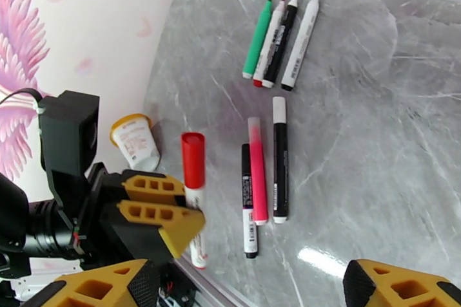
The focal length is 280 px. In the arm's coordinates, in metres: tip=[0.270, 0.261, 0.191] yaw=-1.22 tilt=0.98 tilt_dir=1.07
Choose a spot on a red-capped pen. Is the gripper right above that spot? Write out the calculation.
Red-capped pen: at (193, 201)
Spot straight below the gripper: (391, 221)
Gap right in the picture ~ -0.101 m
Gap up in the picture ~ 0.026 m
Picture right, in the arm's axes = (cos(yaw), sin(yaw)) = (cos(-1.22), sin(-1.22)) = (0.344, -0.939)
Picture up, in the arm's axes = (-sin(yaw), cos(yaw)) = (0.939, 0.344)
Move = gap right * picture right + gap up * picture up = -0.101 * (0.344, -0.939) + 0.026 * (0.939, 0.344) = (-0.010, 0.104) m
Target = tip + move = (0.270, 0.261) + (-0.010, 0.104) = (0.260, 0.365) m
Length of the move = sqrt((-0.010)**2 + 0.104**2) = 0.104 m
Lined up (within 0.02 m)? 0.104 >= 0.02, so no
